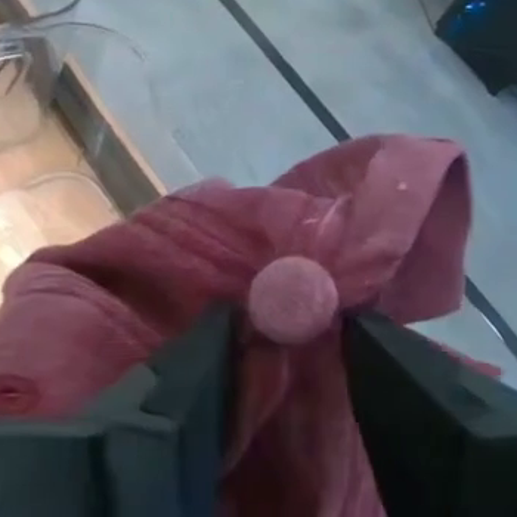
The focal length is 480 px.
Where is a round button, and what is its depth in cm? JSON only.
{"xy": [294, 299], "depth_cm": 9.5}
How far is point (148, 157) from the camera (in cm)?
31.4
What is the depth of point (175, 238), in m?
0.11
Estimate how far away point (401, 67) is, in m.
2.19
